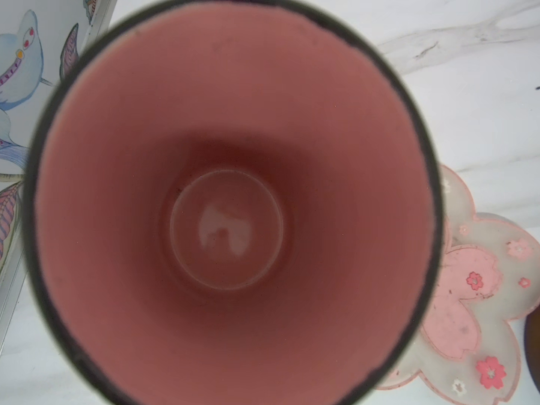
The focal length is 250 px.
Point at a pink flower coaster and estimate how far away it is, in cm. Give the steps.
Pixel: (493, 280)
Opposite edges: (444, 398), (497, 219)
Size in the image = sqrt((497 - 444)^2 + (398 - 219)^2) = 187 px
Real size: about 12.2 cm
Distance = focal length * real size / size in the image = 250 * 12.2 / 187 = 16.3 cm
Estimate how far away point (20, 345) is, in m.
0.197
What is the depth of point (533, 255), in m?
0.175
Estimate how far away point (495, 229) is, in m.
0.180
